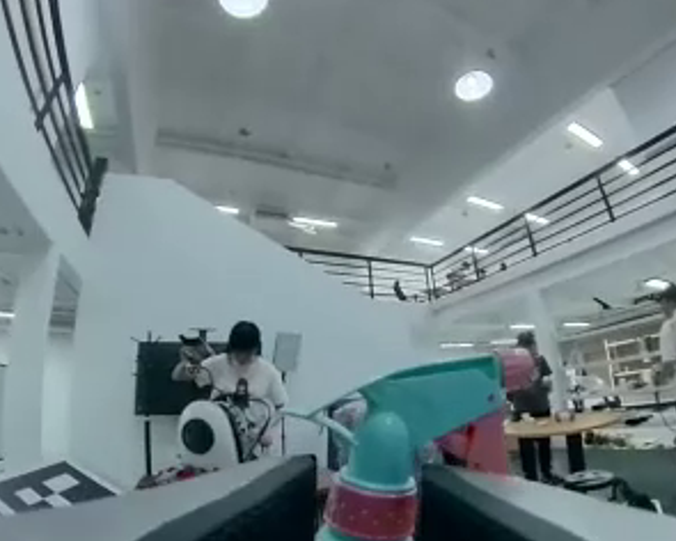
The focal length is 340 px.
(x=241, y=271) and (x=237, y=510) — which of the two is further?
(x=241, y=271)

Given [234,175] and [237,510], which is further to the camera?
[234,175]

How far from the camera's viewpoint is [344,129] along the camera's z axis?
474.6 cm

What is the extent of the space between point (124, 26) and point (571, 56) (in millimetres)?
4968

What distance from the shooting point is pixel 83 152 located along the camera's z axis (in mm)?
2851

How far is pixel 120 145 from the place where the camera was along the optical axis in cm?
417.3

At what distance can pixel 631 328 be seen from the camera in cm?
329.1

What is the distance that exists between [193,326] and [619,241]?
4413 millimetres

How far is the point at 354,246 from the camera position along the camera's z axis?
6.554m

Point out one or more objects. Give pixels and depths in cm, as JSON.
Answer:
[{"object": "collar", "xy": [372, 510], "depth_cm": 8.3}]

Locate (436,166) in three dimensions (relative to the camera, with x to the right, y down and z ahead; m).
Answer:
(1.554, -1.687, 5.290)

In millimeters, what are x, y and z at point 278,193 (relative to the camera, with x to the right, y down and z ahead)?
(-1033, -1324, 5909)

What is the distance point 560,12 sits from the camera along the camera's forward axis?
2.905 metres

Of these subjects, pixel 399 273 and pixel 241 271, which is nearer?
pixel 241 271

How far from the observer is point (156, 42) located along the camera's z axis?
3394 mm

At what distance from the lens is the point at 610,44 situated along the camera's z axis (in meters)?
2.997

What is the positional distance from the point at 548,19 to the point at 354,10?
2185mm

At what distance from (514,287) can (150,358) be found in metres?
4.324
